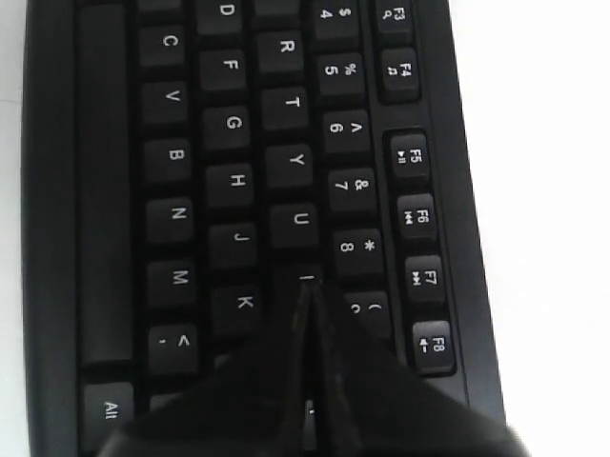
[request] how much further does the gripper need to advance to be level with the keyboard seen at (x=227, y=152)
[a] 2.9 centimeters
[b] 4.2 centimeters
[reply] [b] 4.2 centimeters
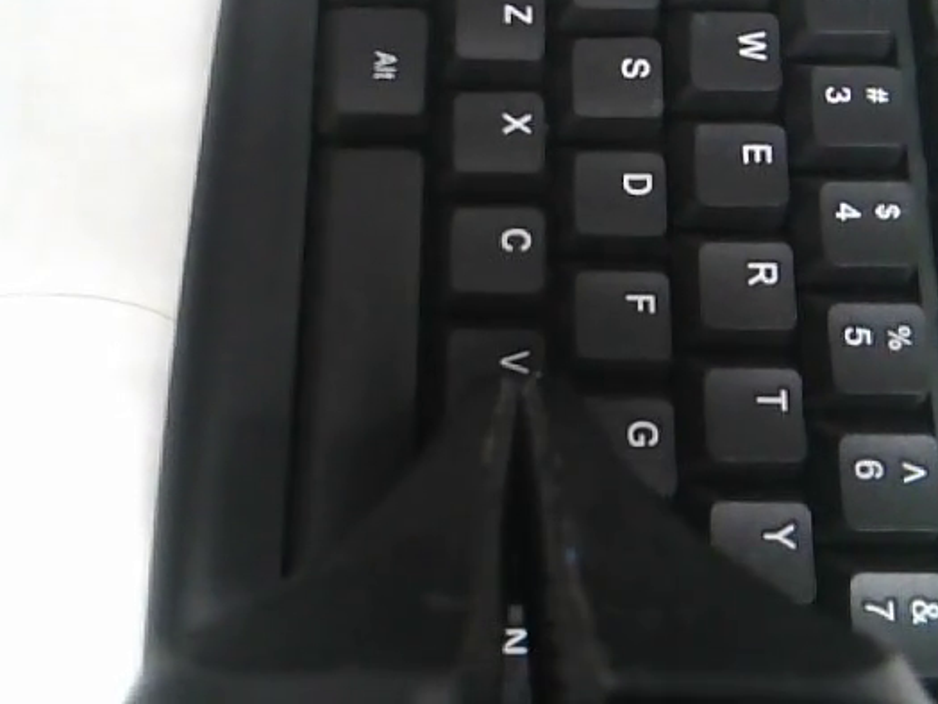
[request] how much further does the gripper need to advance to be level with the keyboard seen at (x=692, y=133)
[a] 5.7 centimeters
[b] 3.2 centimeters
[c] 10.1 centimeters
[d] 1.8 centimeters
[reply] [b] 3.2 centimeters
